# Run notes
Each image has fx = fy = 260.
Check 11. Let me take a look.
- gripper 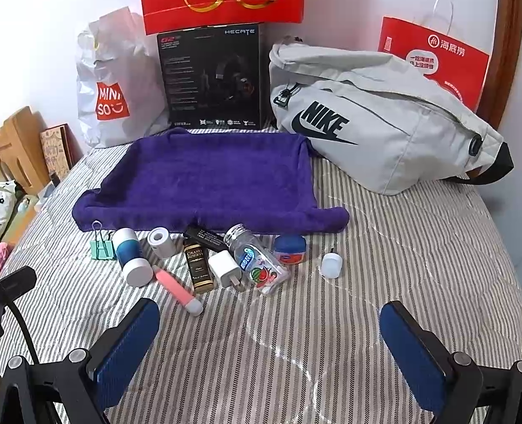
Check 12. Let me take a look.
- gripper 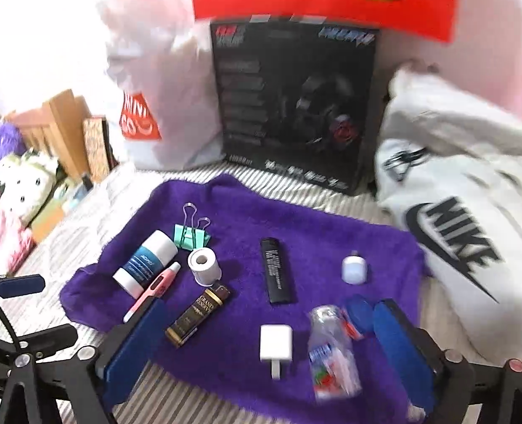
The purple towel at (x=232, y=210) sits 0.320 m from the camera.
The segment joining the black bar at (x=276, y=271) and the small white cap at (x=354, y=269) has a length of 0.080 m.
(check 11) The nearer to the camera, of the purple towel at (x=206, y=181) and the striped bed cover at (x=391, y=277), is the striped bed cover.
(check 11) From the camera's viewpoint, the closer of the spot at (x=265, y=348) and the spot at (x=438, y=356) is the spot at (x=438, y=356).
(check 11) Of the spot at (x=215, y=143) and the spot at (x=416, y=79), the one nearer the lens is the spot at (x=416, y=79).
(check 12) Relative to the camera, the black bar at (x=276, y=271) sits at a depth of 0.257 m.
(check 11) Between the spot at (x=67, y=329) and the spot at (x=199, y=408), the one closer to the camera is the spot at (x=199, y=408).
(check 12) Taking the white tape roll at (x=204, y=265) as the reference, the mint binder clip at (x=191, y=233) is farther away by 0.046 m.
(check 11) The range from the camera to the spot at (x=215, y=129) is 0.555 m.
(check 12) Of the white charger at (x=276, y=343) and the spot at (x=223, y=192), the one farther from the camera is the spot at (x=223, y=192).
